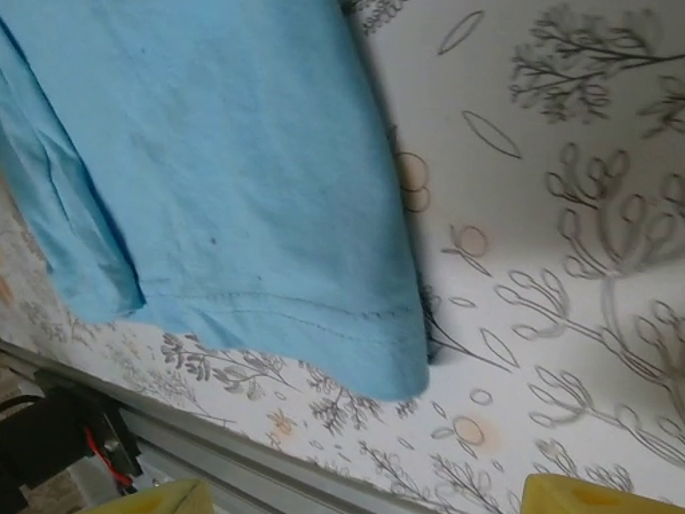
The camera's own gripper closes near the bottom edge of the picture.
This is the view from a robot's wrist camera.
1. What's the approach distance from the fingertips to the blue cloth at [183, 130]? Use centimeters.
9.5 cm
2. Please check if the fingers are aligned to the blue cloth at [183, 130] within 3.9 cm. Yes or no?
no
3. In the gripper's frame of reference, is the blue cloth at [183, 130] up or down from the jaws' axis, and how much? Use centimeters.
up: 5.2 cm
